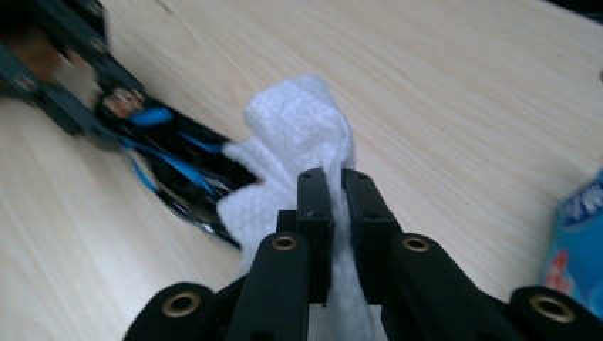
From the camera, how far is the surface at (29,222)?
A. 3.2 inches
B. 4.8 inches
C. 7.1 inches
C. 7.1 inches
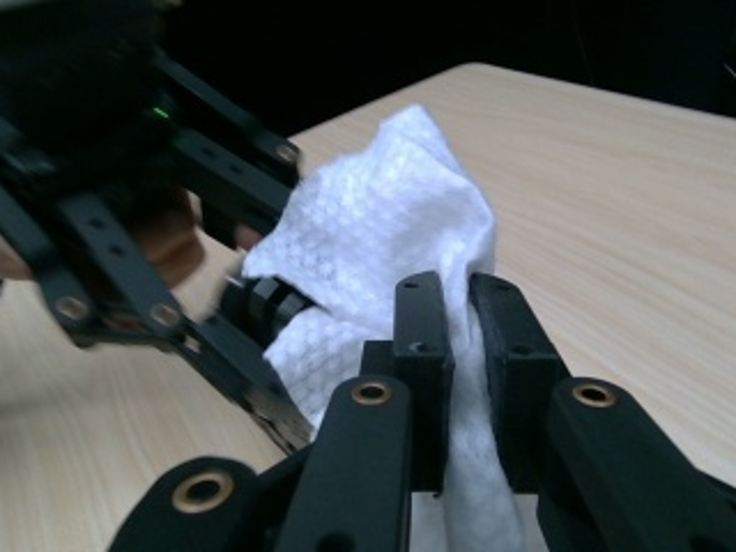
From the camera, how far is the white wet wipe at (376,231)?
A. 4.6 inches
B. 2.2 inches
A. 4.6 inches
